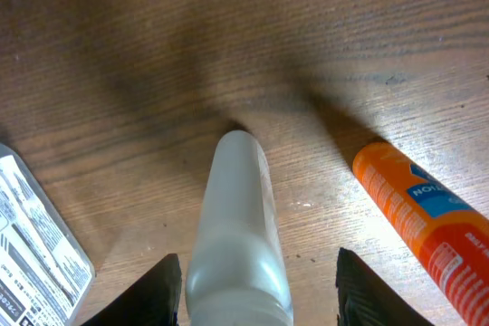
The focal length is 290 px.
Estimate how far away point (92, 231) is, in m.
0.189
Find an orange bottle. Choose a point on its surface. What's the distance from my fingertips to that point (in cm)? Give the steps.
Where the fingertips would meet: at (246, 269), depth ≈ 9.5 cm
Orange bottle: at (482, 268), depth ≈ 8.4 cm
Ahead = object depth - fingertip depth = 8.4 - 9.5 = -1.1 cm
Right of the fingertips ≈ 6.8 cm
Down from the fingertips ≈ -0.4 cm
Straight-line distance = √(ahead² + right² + down²) = √((-1.1)² + 6.8² + (-0.4)²) = 6.9 cm
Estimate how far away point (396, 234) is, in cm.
19.5
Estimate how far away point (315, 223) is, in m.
0.190
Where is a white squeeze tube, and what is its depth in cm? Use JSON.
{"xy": [236, 283], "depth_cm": 7.8}
